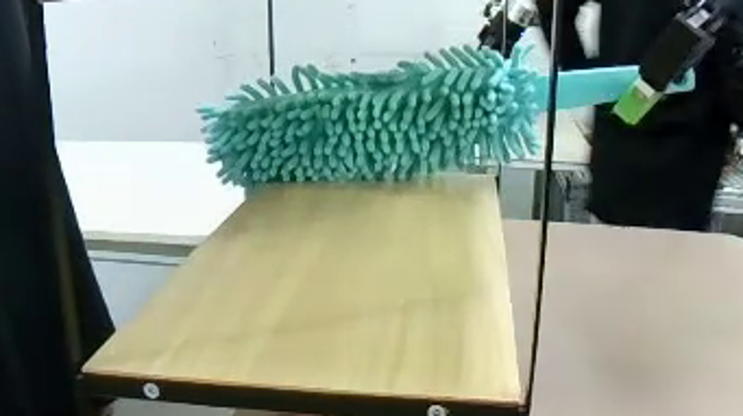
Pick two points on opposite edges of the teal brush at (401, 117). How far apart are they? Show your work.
Real span ≈ 29.3 cm
Edge pixels: (208, 141), (546, 100)
Span in pixels = √((546 - 208)² + (141 - 100)²) = 340 px
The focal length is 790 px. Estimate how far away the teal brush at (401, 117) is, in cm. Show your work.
Depth = focal length · real span / span in pixels = 790 · 29.3 / 340 = 68.1 cm
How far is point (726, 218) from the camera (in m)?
1.889
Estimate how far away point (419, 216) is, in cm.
55.4
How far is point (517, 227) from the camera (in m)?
1.033
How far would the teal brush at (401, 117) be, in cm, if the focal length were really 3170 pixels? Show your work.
Depth = focal length · real span / span in pixels = 3170 · 29.3 / 340 = 273.2 cm
